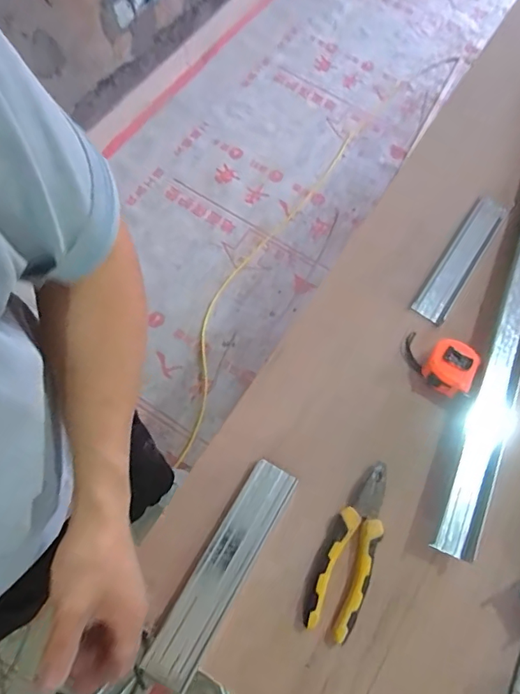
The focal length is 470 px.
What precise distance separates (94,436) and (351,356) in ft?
1.225

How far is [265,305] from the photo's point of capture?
148.9 cm

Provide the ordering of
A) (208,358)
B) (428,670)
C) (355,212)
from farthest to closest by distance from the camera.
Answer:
1. (355,212)
2. (208,358)
3. (428,670)

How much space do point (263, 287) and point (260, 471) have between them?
40.20 inches

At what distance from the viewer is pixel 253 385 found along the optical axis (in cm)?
60.6

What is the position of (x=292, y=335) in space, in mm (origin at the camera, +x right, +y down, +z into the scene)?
(45, -16, 637)

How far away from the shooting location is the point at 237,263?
1.521 m

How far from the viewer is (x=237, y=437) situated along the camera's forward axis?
57.9 cm

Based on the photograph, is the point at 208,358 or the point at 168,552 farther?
the point at 208,358

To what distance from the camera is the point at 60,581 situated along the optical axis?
353 mm

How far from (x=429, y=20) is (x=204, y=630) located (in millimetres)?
2344

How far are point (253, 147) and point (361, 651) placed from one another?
5.226 feet

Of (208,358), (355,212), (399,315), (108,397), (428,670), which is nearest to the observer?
(108,397)

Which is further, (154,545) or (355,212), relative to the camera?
(355,212)

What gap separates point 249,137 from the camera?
1716 mm

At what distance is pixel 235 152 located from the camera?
5.557ft

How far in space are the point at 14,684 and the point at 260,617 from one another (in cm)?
93.8

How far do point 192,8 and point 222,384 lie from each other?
132.8cm

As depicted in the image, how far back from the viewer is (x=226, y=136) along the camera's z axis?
1.718 m

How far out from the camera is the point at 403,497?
21.26 inches

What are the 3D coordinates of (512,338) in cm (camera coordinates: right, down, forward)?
(33.4, -1.1, 61.1)

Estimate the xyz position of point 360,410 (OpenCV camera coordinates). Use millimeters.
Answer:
(130, 82, 601)

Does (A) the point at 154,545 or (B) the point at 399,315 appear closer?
(A) the point at 154,545
